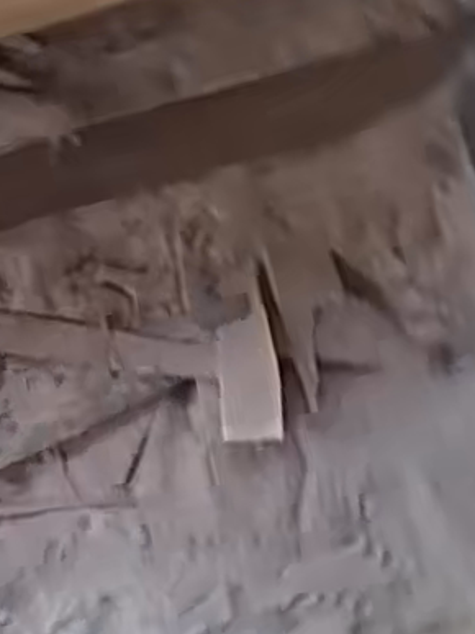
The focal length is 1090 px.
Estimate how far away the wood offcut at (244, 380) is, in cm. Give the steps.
Opposite edges: (252, 302), (263, 442)
True span ≈ 20.8 cm
Apparent span = √((263 - 252)² + (442 - 302)²) = 140 px
Depth = focal length · true span / apparent span = 1090 · 20.8 / 140 = 161.9 cm
